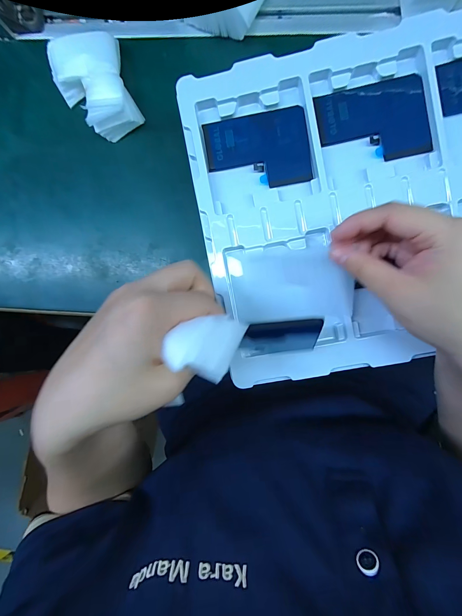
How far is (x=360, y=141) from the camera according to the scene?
0.246m

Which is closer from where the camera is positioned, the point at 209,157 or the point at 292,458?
the point at 292,458

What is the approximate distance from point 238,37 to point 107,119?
0.513 feet

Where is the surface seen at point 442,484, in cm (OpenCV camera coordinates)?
(14.5, 12.1, 19.3)

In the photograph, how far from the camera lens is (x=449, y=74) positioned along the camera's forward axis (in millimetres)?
235

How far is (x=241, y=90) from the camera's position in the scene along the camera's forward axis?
0.245 metres

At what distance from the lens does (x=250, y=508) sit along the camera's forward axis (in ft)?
0.593

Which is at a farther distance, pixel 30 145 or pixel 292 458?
pixel 30 145

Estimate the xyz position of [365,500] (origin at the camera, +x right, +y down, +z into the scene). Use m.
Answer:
(0.087, 0.125, 0.183)

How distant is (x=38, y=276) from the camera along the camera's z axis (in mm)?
319

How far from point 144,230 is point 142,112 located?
125 mm

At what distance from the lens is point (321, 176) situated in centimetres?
24.3

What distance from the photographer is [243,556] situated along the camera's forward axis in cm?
16.1

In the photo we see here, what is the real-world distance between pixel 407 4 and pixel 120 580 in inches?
20.15

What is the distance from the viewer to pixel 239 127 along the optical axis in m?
0.252

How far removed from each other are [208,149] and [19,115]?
0.238 m

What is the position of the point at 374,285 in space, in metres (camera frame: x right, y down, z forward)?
(0.103, -0.017, 0.203)

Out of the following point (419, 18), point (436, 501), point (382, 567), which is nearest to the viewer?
point (382, 567)

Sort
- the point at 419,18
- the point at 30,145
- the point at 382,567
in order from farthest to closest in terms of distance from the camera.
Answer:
the point at 30,145
the point at 419,18
the point at 382,567

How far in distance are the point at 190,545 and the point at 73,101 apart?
0.419 meters

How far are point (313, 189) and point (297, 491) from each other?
23.8cm

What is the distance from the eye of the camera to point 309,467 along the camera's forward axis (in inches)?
8.09
